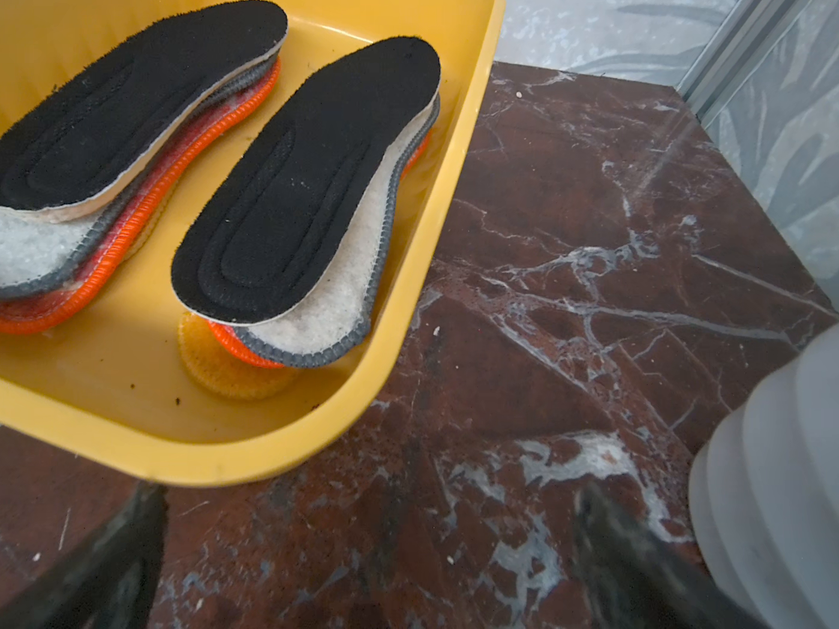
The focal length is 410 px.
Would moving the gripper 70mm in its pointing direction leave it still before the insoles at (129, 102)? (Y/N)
Y
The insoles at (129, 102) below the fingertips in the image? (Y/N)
N
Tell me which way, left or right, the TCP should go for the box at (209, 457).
Left
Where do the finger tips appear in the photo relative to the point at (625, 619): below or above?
Above
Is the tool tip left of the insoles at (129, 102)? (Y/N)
N
